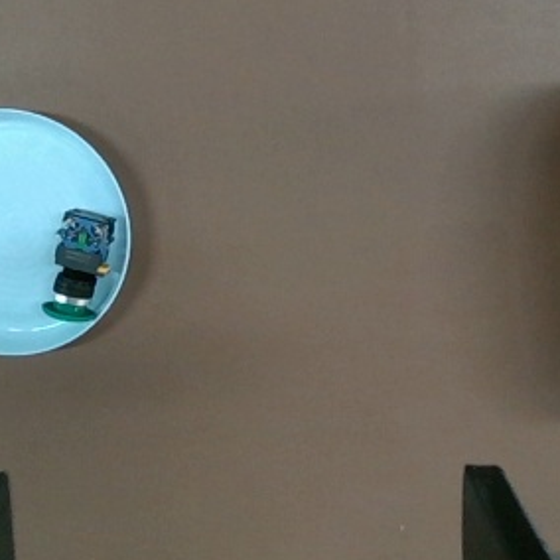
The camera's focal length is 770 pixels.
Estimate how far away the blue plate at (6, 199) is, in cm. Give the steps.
Actual span ≈ 18.3 cm
Endpoints: (6, 109), (6, 353)
Span in pixels = 353 − 109 = 244 px
Distance from the camera = focal length × actual span / span in pixels = 770 × 18.3 / 244 = 57.8 cm
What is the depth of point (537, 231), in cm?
56.4
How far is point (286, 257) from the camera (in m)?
0.573
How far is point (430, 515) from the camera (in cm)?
59.2
